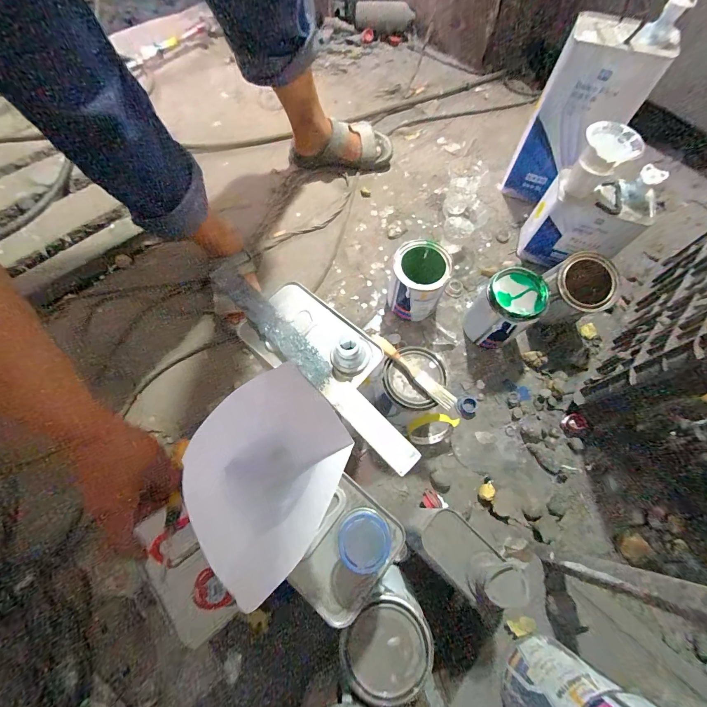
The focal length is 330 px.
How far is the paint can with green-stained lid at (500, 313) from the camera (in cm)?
62.4
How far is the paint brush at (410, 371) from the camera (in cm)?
51.4
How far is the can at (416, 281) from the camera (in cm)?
64.7
